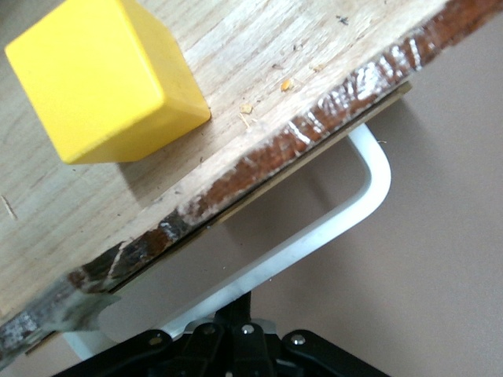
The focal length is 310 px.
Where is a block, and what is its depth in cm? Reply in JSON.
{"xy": [104, 74], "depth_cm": 10.8}
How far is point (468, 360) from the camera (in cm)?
24.1
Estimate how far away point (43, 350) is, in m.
0.33
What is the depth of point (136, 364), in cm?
9.9
